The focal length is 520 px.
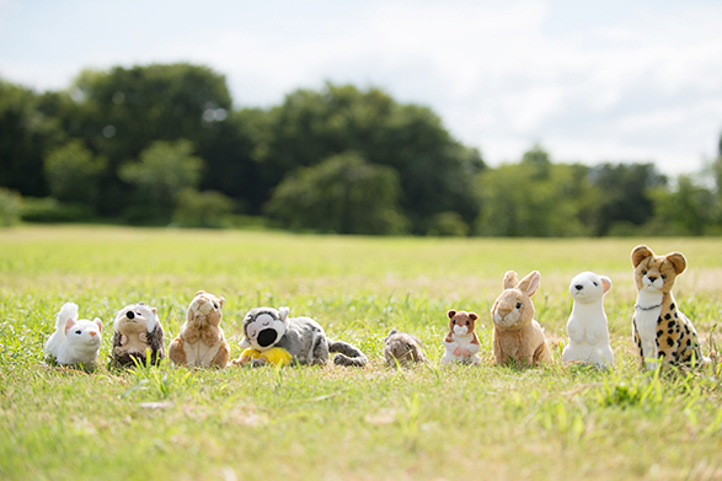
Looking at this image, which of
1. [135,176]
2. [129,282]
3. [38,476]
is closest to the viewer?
[38,476]

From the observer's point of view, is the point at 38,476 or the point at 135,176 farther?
the point at 135,176

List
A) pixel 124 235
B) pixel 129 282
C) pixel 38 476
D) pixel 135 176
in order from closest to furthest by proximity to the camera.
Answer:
pixel 38 476 < pixel 129 282 < pixel 124 235 < pixel 135 176

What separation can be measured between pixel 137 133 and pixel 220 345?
147 ft

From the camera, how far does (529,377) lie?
3.03m

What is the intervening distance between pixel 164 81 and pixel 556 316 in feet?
149

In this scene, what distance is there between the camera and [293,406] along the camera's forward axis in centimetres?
260

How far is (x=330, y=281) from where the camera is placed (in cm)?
759

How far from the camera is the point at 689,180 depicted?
41447 mm

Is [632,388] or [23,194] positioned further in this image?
[23,194]

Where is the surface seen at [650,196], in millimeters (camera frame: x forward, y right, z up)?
(44411, 25184, 3856)

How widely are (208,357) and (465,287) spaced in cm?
431

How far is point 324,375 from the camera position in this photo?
3.22 m

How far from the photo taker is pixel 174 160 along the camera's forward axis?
37531 millimetres

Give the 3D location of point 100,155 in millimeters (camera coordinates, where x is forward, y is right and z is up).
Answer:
(43421, -21638, 7042)

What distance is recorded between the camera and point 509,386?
283 centimetres

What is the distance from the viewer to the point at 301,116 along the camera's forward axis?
4511 cm

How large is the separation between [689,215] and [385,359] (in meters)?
46.0

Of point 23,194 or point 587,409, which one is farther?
point 23,194

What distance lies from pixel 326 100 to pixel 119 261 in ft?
129

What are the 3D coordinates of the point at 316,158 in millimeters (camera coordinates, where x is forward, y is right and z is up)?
(44575, -3798, 7089)

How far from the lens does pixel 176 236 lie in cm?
2249

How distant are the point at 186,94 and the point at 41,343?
4436cm
